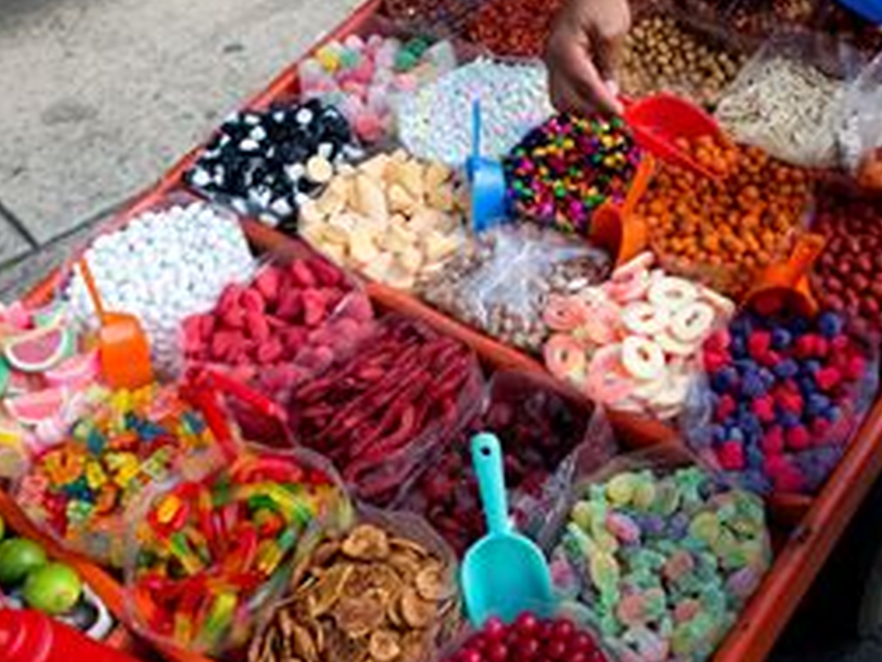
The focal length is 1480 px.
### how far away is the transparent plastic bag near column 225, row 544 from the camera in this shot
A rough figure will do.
The depth of the transparent plastic bag near column 225, row 544 is 1107 mm.

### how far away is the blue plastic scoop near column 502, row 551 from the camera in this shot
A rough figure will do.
The depth of the blue plastic scoop near column 502, row 551 is 1095 mm.

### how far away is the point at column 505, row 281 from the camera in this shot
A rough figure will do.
The depth of the point at column 505, row 281 is 1288 mm.

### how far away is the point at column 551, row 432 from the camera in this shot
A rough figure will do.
The depth of the point at column 551, row 432 is 1190 mm.

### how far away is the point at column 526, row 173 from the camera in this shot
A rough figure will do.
The depth of the point at column 526, row 173 is 1389 mm.

